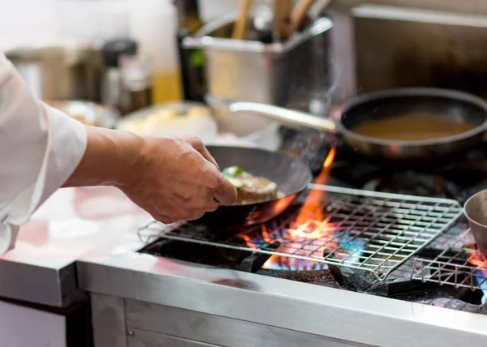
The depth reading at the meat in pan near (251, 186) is 1.65 m.
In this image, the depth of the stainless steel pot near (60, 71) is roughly 2.22 m.
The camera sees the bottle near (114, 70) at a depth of 2.20 m.
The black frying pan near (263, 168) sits 1.77 m from the camera.
